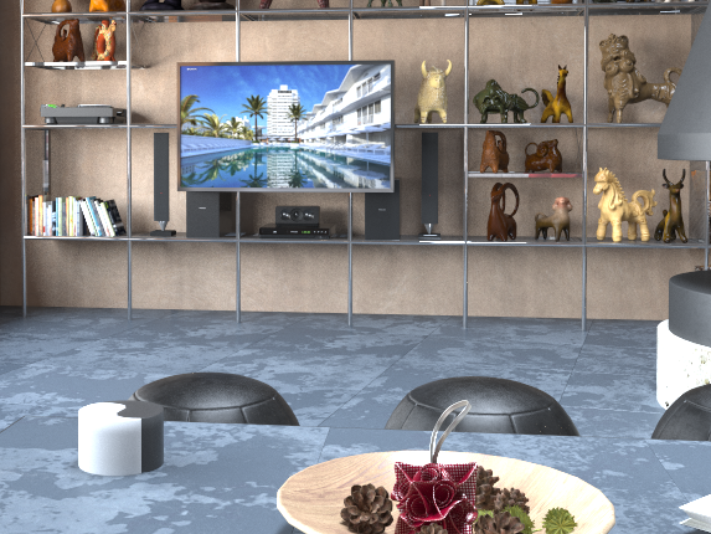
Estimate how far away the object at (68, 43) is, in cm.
578.5
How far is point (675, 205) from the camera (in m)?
5.286
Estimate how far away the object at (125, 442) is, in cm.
165.6
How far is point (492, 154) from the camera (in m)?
5.421
